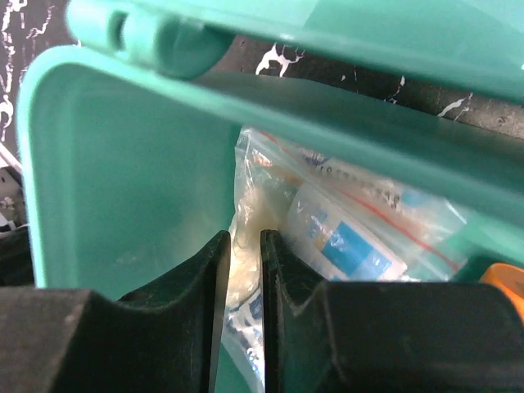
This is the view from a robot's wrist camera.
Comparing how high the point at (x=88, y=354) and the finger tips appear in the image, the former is lower.
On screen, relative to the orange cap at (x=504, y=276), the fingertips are higher.
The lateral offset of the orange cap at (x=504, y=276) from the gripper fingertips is 0.101 m to the right.
